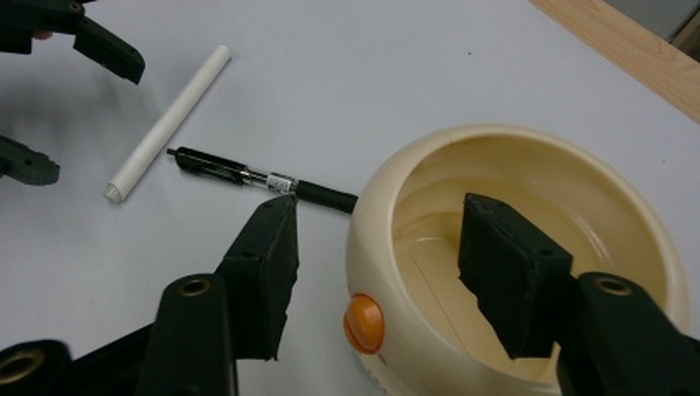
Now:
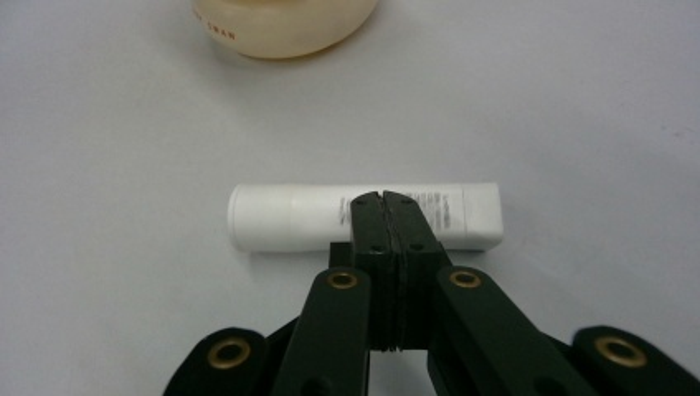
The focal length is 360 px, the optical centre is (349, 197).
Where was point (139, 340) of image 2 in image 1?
out of view
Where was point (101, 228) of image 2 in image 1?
out of view
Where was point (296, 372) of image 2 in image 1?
on the gripper
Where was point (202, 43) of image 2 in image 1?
out of view
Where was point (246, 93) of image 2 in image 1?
out of view
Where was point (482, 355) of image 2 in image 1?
on the gripper
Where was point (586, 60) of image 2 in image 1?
out of view
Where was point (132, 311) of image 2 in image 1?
out of view
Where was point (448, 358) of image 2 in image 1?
on the gripper
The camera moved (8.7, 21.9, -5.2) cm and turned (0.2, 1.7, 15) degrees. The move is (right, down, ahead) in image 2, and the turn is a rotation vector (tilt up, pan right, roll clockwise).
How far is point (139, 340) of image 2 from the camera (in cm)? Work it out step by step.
In image 1: out of view, so can't triangulate
Depth by eye ≈ 12.2 cm
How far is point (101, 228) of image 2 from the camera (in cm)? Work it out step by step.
In image 1: out of view, so can't triangulate
Depth by eye ≈ 14.7 cm
